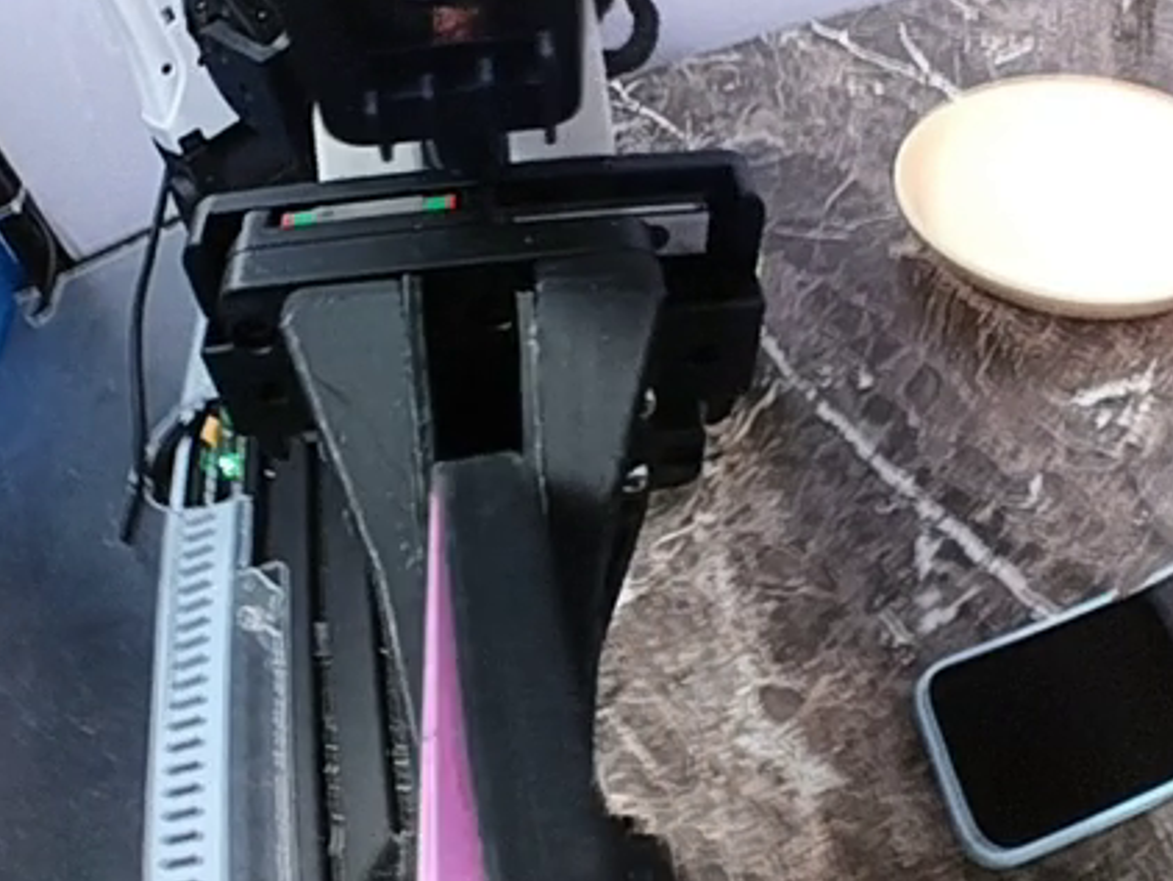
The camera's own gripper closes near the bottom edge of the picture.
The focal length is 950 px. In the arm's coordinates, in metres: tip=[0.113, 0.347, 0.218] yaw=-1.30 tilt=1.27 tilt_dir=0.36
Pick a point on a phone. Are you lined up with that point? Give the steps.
Phone: at (1074, 723)
Where the gripper would land, going straight down: (522, 877)
Error right in the picture ≈ 0.130 m
Error up in the picture ≈ 0.084 m
Picture right, in the arm's axes = (cos(yaw), sin(yaw)) = (cos(-1.30), sin(-1.30)) = (0.267, -0.964)
Picture up, in the arm's axes = (-sin(yaw), cos(yaw)) = (0.964, 0.267)
Move = error right * picture right + error up * picture up = 0.130 * (0.267, -0.964) + 0.084 * (0.964, 0.267) = (0.116, -0.103) m
Goal = tip + move = (0.113, 0.347) + (0.116, -0.103) = (0.229, 0.244) m
Distance to move = sqrt(0.116^2 + (-0.103)^2) = 0.155 m
Lined up (within 0.02 m)? 0.155 >= 0.02, so no
